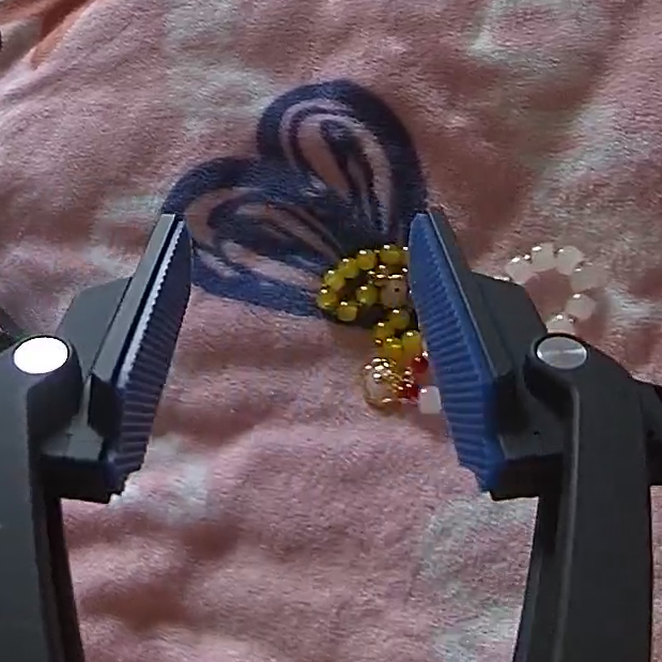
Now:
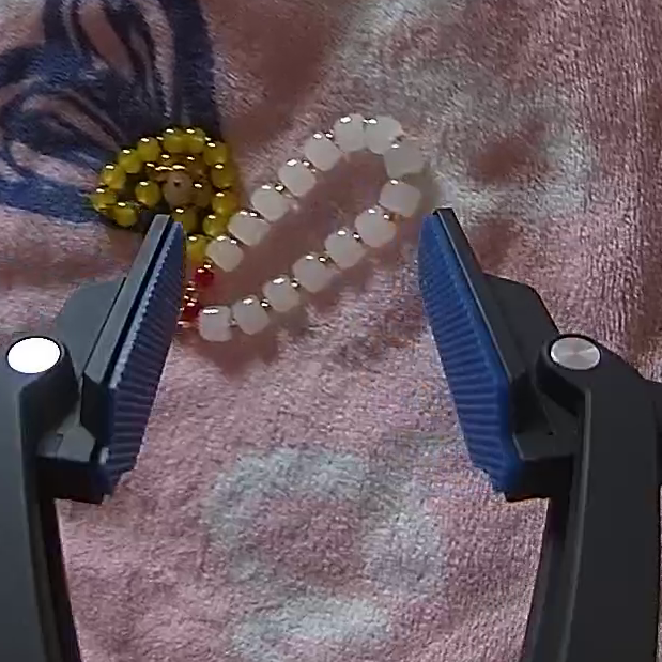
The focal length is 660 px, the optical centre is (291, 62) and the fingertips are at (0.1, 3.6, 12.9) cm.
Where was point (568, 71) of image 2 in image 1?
out of view
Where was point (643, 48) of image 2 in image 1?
out of view
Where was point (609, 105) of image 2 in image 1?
out of view
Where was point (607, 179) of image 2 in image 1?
out of view
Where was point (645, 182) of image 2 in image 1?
out of view
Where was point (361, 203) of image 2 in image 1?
[551, 310]
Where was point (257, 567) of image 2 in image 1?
[459, 587]
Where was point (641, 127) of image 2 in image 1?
out of view
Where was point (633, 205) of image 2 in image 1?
out of view
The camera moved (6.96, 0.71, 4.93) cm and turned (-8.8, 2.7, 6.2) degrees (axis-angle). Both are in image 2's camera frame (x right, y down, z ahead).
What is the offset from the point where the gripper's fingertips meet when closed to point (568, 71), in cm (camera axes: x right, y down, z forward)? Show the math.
Match in image 1: out of view, so can't triangulate
Depth by eye ≈ 15.1 cm
Right of the camera ≈ 6.8 cm
Down from the camera ≈ 0.2 cm
From the fingertips = (right, down, depth) - fingertips = (6.8, 0.2, 15.1) - (0.1, 3.6, 12.9) = (6.7, -3.4, 2.2) cm
Between the fingers? no
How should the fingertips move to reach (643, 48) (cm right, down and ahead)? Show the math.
Match in image 1: out of view, so can't triangulate
Depth by eye ≈ 14.2 cm
Right of the camera ≈ 8.4 cm
Down from the camera ≈ -0.3 cm
From the fingertips = (right, down, depth) - fingertips = (8.4, -0.3, 14.2) - (0.1, 3.6, 12.9) = (8.3, -3.9, 1.3) cm
Between the fingers? no
